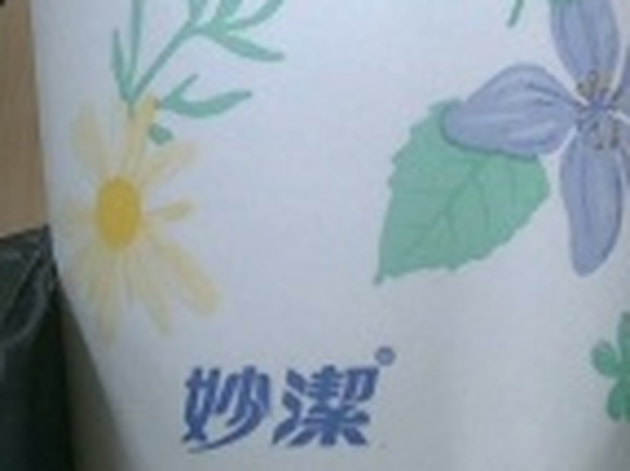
Q: Looking at this photo, what's the depth of the spot at pixel (530, 138)? No need to be exact.
A: The camera sees the spot at pixel (530, 138) at a depth of 3 inches.
Q: Is the spot at pixel (345, 178) less than 2.2 inches out from the lens?
A: no
Q: distance from camera to the spot at pixel (350, 50)? No need to be exact.
A: Relative to the camera, the spot at pixel (350, 50) sits at a depth of 3 inches.
Q: How far is the spot at pixel (85, 283) from me, looking through this camera? No need to be exact.
A: From where the picture was taken, the spot at pixel (85, 283) is about 3 inches away.
Q: What is the distance between the camera and the spot at pixel (306, 358)? No need to be exact.
A: In this image, the depth of the spot at pixel (306, 358) is roughly 3 inches.
Q: How far apart, point to point, are the spot at pixel (55, 156) and the spot at pixel (345, 178)? No need to be exact.
A: The distance of the spot at pixel (55, 156) from the spot at pixel (345, 178) is about 1 inch.
Q: Camera-to-spot at pixel (55, 156) range? No need to be exact.
A: The range from the camera to the spot at pixel (55, 156) is 3 inches.
